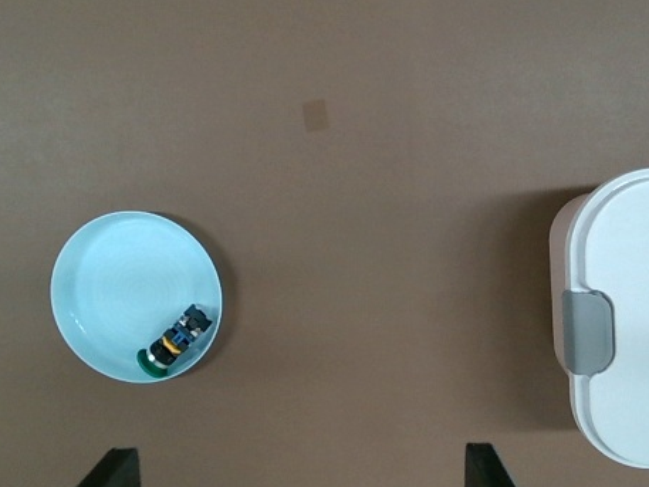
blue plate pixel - [117, 283]
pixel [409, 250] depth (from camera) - 57 cm
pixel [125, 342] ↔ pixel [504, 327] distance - 41 cm
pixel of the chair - no chair visible
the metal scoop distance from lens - not in the image
